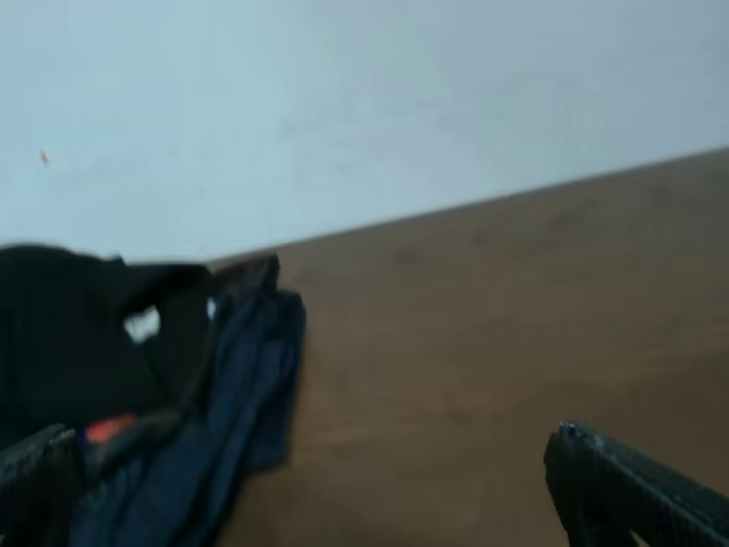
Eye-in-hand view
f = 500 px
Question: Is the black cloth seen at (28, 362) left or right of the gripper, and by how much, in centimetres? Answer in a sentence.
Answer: The TCP must translate sideways to align with the black cloth seen at (28, 362), by 17.9 centimetres left.

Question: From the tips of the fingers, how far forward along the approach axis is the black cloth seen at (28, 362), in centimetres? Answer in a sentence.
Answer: Looking down the gripper's axis, the fingertips are behind the black cloth seen at (28, 362) by 17.8 centimetres.

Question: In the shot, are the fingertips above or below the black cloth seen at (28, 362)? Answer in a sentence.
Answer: In the shot, the fingertips are below the black cloth seen at (28, 362).

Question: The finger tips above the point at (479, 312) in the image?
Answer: No.

